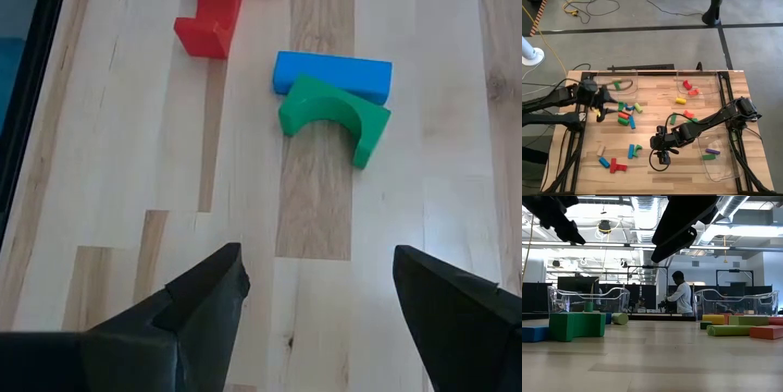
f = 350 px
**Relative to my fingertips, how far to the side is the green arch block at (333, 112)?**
0.016 metres right, roughly.

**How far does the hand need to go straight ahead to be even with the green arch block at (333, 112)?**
Roughly 0.133 metres.

